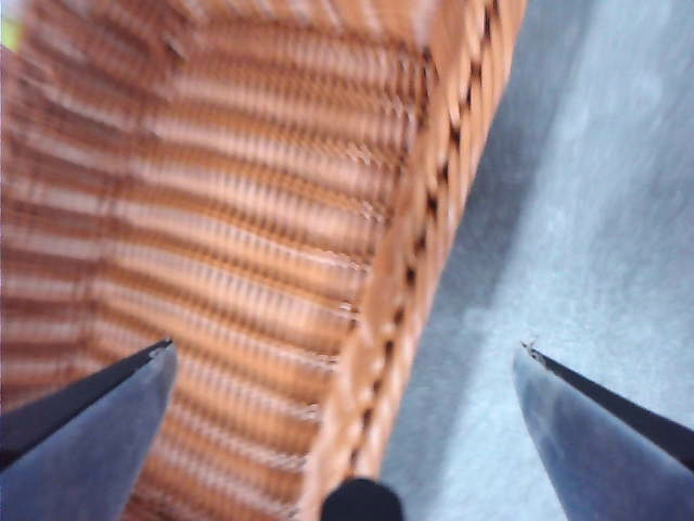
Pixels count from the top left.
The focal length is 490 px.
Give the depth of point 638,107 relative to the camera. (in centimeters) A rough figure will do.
18 centimeters
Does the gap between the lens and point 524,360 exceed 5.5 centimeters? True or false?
true
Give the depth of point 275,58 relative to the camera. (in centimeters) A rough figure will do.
22 centimeters
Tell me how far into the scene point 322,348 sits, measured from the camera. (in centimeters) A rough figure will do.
21 centimeters
